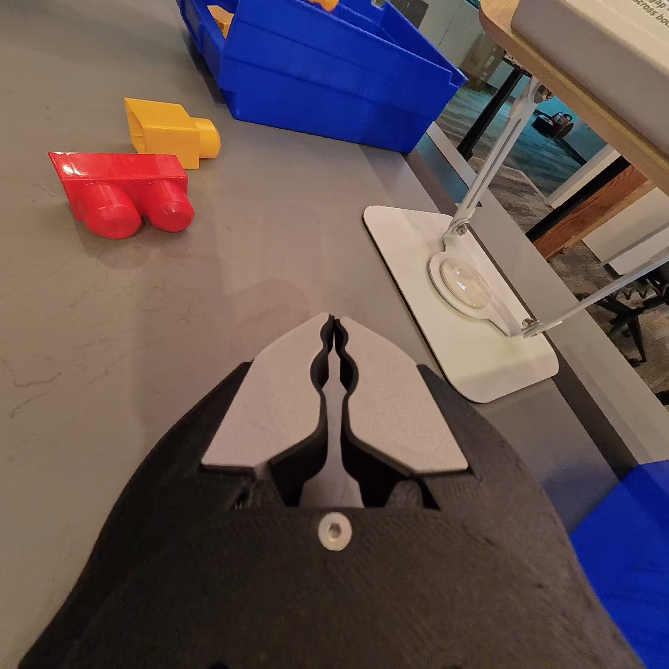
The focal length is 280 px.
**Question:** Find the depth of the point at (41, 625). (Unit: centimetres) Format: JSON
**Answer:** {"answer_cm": 9}

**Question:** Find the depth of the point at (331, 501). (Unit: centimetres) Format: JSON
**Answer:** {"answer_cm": 15}

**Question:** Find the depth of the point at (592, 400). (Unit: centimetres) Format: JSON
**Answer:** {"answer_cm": 29}

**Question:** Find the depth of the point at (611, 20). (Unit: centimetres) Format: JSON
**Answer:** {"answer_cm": 14}

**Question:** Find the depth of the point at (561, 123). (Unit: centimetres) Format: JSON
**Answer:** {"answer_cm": 475}

